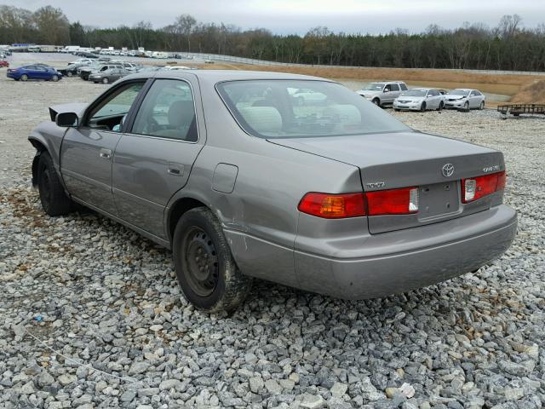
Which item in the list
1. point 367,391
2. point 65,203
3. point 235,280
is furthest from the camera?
point 65,203

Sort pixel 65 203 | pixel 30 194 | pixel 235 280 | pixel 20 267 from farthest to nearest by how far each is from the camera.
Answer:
pixel 30 194 → pixel 65 203 → pixel 20 267 → pixel 235 280

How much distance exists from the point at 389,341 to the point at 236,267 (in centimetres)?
106

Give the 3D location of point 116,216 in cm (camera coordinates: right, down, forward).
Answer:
(-133, 10, 425)

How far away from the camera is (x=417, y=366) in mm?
2846

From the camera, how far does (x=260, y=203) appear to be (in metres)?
2.77

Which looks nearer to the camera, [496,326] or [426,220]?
[426,220]

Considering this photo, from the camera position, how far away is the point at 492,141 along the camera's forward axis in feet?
49.9

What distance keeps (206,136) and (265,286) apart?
4.13 feet

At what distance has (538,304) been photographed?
370 centimetres

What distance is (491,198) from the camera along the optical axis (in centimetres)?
326

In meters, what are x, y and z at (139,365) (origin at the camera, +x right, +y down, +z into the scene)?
(-0.76, 0.91, 2.85)

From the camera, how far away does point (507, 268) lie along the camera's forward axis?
4391mm

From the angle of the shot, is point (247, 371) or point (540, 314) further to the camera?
point (540, 314)

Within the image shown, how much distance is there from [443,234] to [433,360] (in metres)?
0.75

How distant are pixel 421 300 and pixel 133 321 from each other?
6.74 feet

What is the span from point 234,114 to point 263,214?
32.4 inches

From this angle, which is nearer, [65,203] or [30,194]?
[65,203]

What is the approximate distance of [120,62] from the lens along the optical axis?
46.3 meters

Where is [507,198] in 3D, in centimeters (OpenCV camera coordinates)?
(338, -9, 720)

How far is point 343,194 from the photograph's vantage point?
2533 millimetres

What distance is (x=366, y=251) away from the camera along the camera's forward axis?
255cm

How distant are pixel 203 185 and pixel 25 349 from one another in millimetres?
1437
